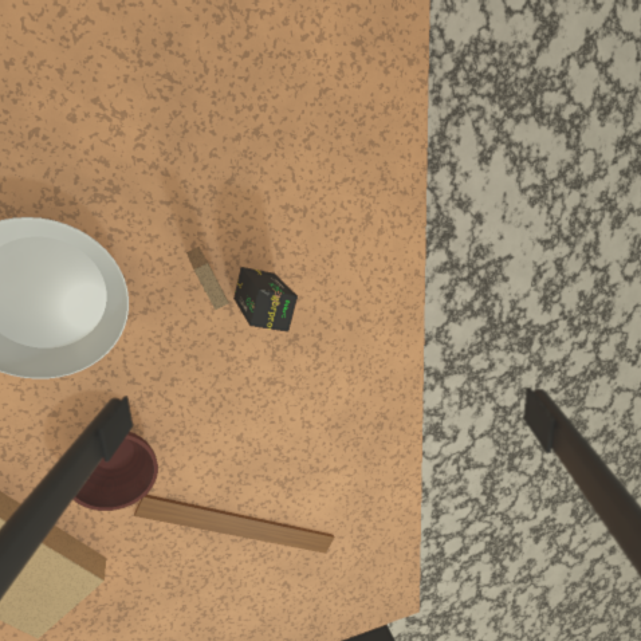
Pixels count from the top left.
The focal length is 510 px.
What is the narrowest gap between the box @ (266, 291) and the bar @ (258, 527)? 24.6 cm
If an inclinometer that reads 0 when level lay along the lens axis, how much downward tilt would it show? 64 degrees
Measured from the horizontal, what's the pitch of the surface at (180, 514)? 0 degrees
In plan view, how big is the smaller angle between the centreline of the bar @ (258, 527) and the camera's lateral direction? 28 degrees
